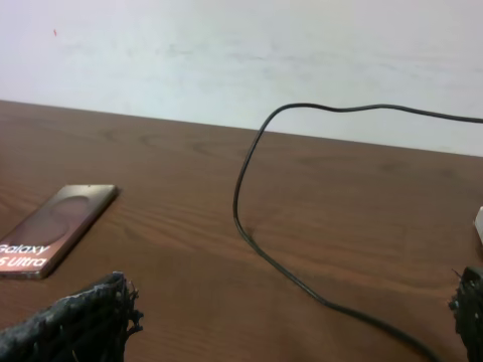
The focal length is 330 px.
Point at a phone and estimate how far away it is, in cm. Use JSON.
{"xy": [26, 255], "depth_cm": 32.5}
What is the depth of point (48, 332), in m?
0.065
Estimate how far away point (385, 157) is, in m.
0.537
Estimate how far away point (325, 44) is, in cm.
52.3
